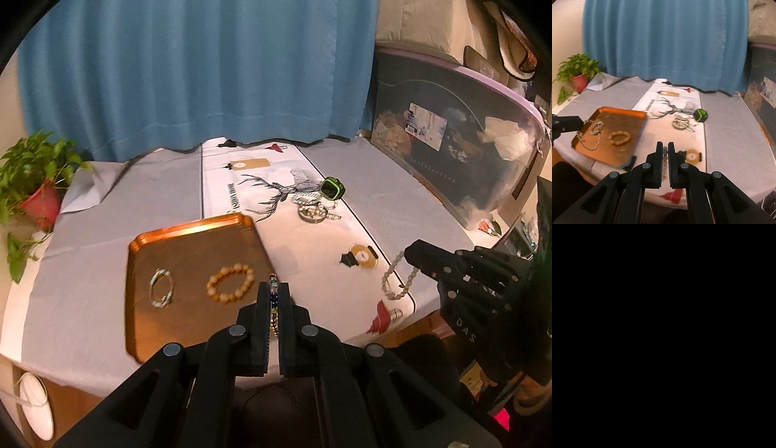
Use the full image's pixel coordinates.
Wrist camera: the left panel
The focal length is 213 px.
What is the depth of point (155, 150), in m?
0.655
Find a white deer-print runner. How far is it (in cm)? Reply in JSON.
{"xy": [241, 186], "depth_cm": 51.6}
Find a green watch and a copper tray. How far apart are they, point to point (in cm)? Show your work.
Green watch: at (332, 188), depth ≈ 47.1 cm
Copper tray: at (148, 241), depth ≈ 37.7 cm
Offset in the image plane ≈ 40.6 cm
Depth offset = 47.1 − 37.7 = 9.4 cm
Total distance = √(offset in the image plane² + depth offset²) = √(40.6² + 9.4²) = 41.7 cm
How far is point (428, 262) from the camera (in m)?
0.146
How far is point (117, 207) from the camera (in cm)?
45.0
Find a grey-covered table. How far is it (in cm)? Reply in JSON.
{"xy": [379, 179], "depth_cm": 57.7}
